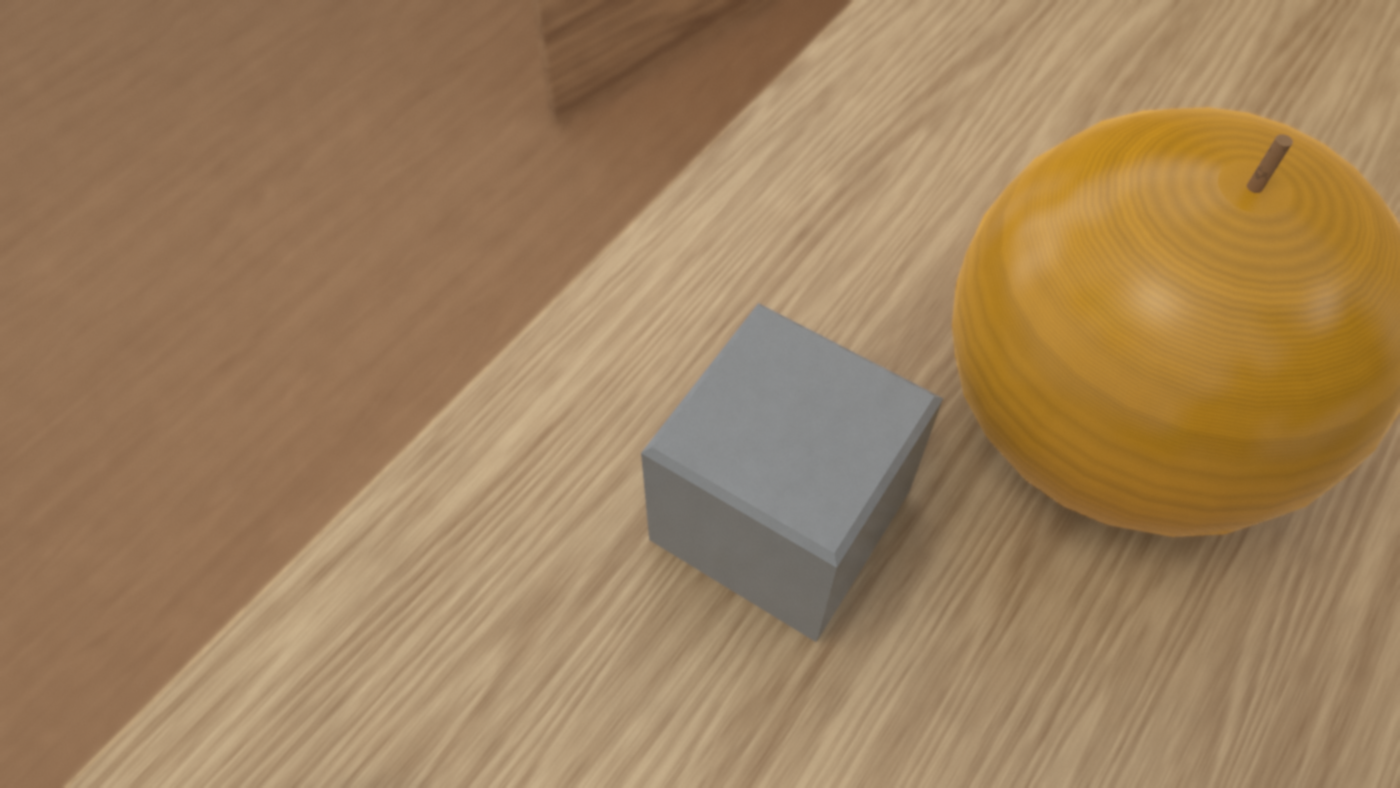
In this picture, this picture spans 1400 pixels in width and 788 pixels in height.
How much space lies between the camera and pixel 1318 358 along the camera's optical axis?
6.47 inches

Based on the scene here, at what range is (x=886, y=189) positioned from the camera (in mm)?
269

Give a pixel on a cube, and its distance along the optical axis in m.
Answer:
(785, 467), 0.183 m

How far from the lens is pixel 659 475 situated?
189 millimetres

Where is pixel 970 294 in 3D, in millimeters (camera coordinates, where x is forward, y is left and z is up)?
(196, -49, 18)

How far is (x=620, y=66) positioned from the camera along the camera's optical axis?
1300mm

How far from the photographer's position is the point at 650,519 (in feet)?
0.68

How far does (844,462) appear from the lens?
18.4cm

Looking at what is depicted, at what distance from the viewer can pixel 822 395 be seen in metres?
0.19

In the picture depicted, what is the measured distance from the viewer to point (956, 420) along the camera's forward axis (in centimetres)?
23.3

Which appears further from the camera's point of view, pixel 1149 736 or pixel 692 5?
pixel 692 5

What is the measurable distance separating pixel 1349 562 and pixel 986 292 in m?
0.10

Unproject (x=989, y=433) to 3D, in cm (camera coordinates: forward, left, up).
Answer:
(20.2, -5.4, -0.7)

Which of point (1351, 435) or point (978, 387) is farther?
point (978, 387)

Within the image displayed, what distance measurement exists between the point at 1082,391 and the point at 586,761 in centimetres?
10.8

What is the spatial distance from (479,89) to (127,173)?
0.42 meters

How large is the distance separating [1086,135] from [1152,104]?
11.0cm

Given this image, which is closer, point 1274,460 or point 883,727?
point 1274,460
